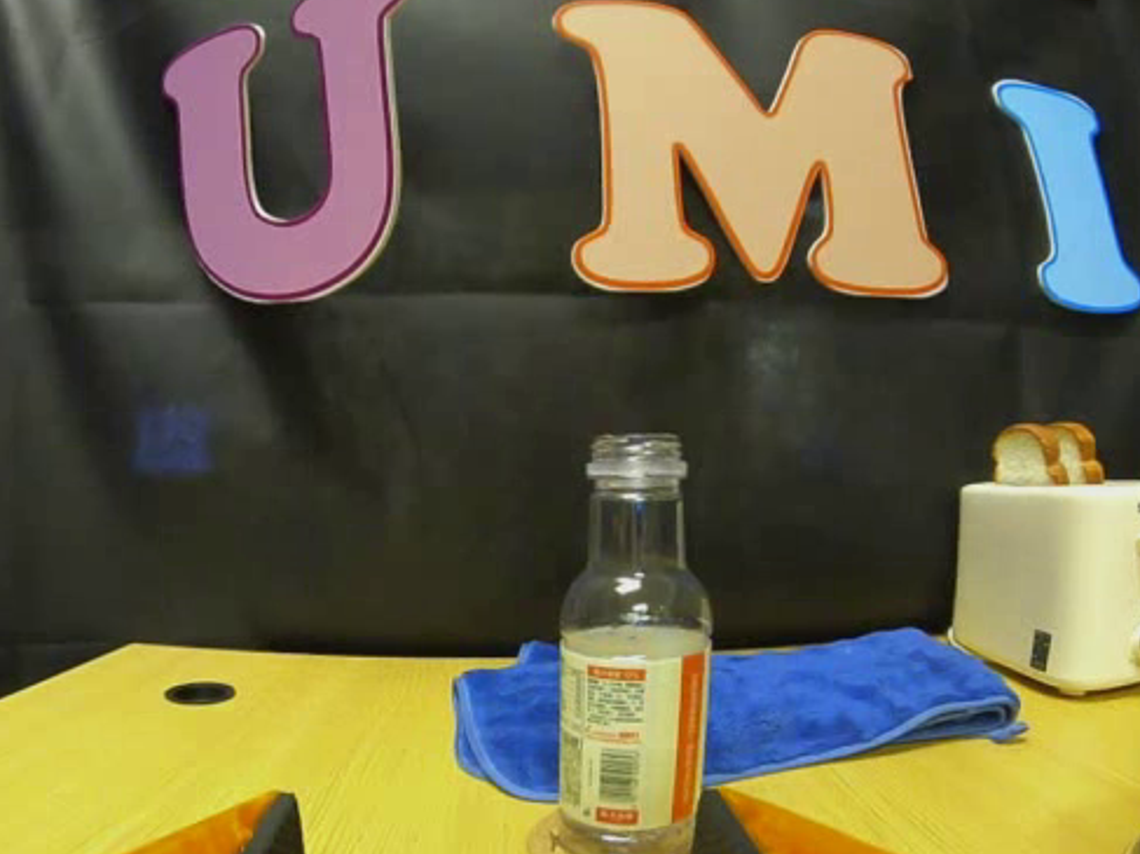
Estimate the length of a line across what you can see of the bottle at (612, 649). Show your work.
Actual size ≈ 5.4 cm
Opposite edges: (560, 649), (707, 651)
Apparent size = √((707 - 560)² + (651 - 649)²) = 147 px
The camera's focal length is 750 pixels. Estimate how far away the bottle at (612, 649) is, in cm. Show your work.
Distance = focal length · actual size / apparent size = 750 · 5.4 / 147 = 27.6 cm
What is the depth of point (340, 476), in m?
0.586
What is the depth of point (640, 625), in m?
0.255
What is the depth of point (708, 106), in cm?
52.7
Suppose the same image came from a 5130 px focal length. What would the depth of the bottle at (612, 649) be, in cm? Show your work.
Distance = focal length · actual size / apparent size = 5130 · 5.4 / 147 = 188.4 cm
